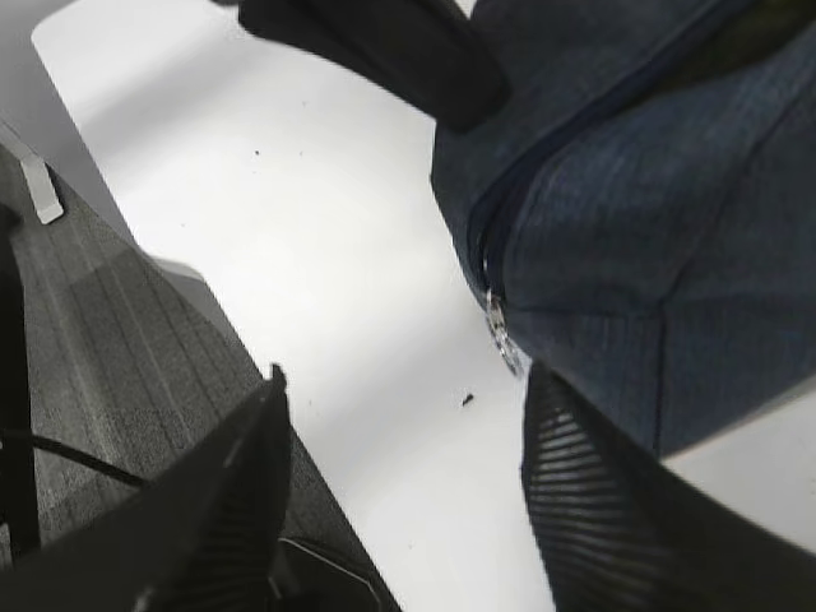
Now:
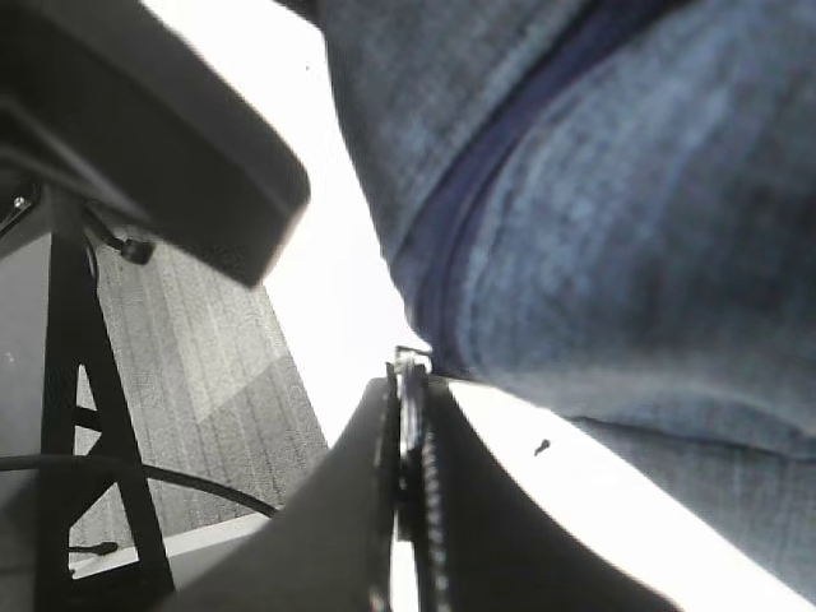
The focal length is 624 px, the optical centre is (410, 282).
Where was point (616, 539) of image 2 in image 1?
[505, 478]
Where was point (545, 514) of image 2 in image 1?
on the gripper
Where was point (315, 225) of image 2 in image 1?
[259, 294]
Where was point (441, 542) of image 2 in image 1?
on the gripper
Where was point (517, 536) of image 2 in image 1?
on the gripper
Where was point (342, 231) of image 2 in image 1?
[284, 298]
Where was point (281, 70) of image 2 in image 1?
[220, 183]
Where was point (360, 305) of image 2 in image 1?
[303, 349]
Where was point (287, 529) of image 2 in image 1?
on the gripper
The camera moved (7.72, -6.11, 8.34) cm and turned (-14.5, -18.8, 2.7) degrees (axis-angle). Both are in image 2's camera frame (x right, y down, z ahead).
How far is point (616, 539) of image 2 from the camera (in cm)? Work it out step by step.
In image 1: (505, 478)
Lens distortion: small
Corrected for the turn = (505, 478) rotated by (14.5, 18.8, -2.7) degrees = (731, 315)
Disparity in y = 315 - 539 = -224 px
Pixels from centre = 315 - 282 = 33 px
Depth = (focal length * move down - pixels from centre * move ahead) / disparity = (624 * (-6.11) - 33 * 8.34) / (-224) = (-3812.64 - 275.22) / (-224) = -4087.86 / (-224) = 18.2 cm
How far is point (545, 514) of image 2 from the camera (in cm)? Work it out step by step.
In image 1: it moves with the camera, so can't triangulate
Estimated depth: about 7.5 cm
